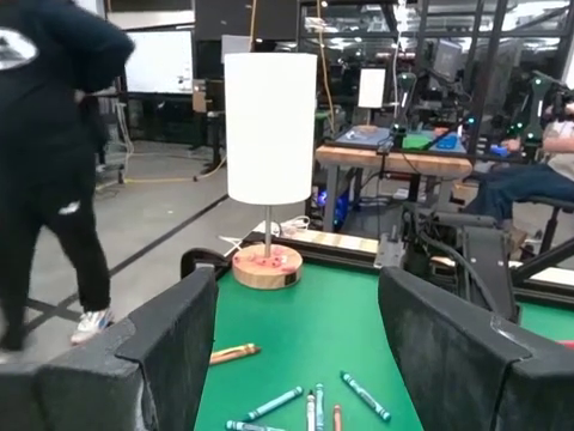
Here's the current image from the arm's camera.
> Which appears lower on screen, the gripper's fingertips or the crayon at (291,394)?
In the picture, the crayon at (291,394) appears lower than the gripper's fingertips.
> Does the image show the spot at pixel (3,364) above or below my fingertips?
In the image, the spot at pixel (3,364) is below the fingertips.
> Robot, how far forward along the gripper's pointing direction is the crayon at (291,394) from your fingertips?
11.0 inches or so.
